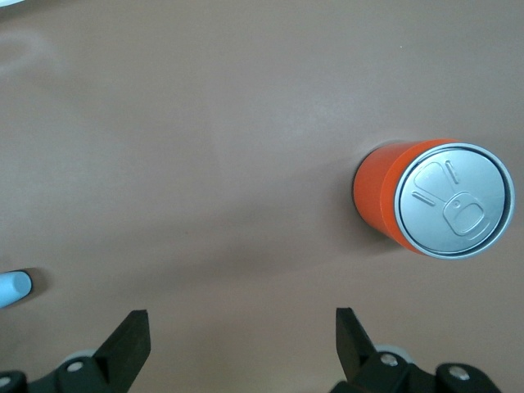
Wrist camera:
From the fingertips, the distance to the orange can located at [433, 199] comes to 381 millimetres.
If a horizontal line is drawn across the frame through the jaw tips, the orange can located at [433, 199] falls above it.
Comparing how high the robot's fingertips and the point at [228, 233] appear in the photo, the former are lower.
